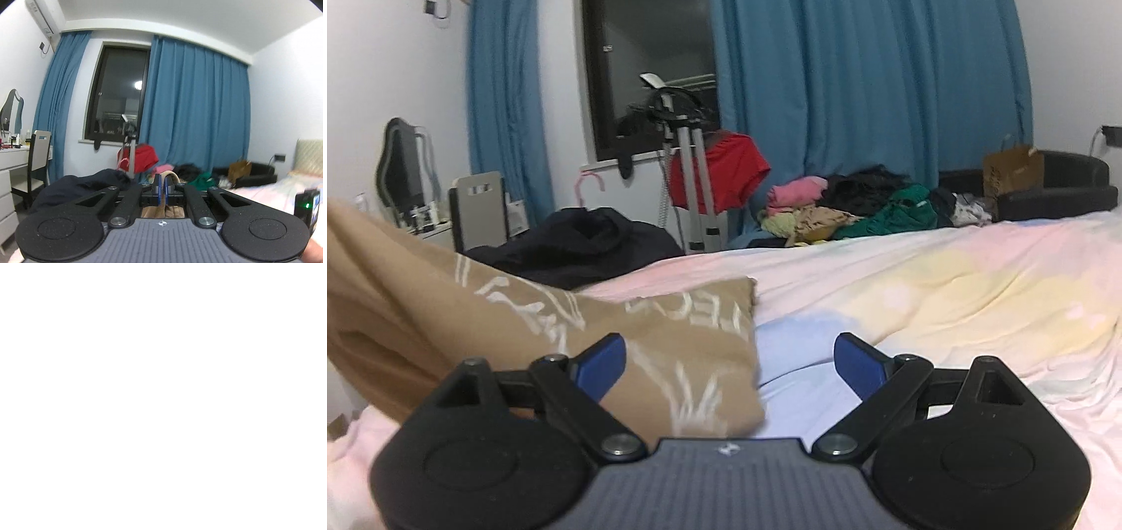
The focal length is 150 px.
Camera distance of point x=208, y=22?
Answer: 1.52 metres
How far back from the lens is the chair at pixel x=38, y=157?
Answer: 0.99 metres
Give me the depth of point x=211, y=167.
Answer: 1.89 metres
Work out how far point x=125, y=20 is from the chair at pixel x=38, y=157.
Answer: 2.02 metres
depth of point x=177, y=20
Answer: 1.59 metres
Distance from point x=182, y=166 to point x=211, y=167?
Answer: 0.48 metres
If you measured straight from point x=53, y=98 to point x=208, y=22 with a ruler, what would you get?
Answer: 2.29 metres
